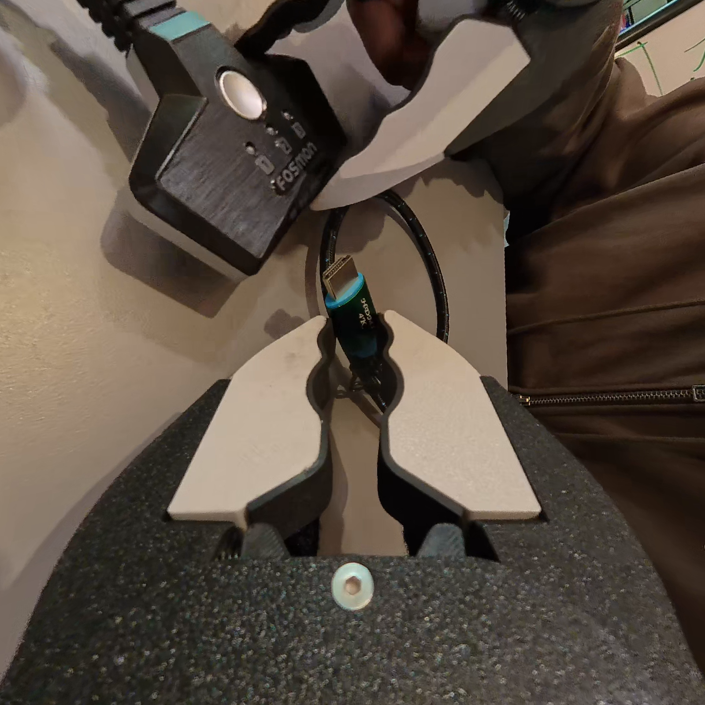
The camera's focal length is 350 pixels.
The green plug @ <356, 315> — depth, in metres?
0.126

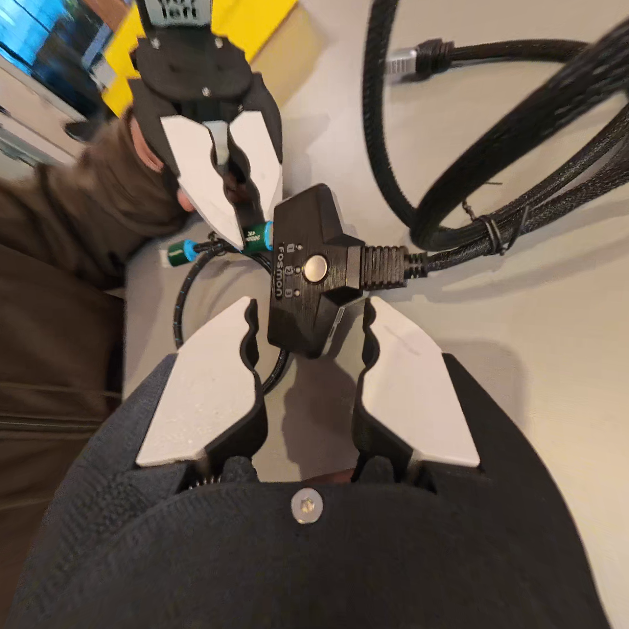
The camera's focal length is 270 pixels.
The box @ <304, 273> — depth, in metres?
0.142

